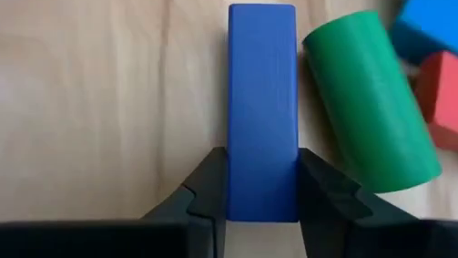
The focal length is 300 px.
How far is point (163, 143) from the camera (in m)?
0.109
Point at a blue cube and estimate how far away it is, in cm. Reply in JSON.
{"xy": [447, 20], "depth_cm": 11.5}
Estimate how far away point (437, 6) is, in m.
0.116
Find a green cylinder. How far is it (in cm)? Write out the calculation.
Position in the image: (387, 147)
Endpoints: (340, 18), (401, 188)
Size in the image = √((401 - 340)² + (188 - 18)²) = 181 px
Actual size ≈ 6.0 cm
Depth = focal length · actual size / size in the image = 300 · 6.0 / 181 = 9.9 cm
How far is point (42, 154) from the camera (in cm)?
10.2
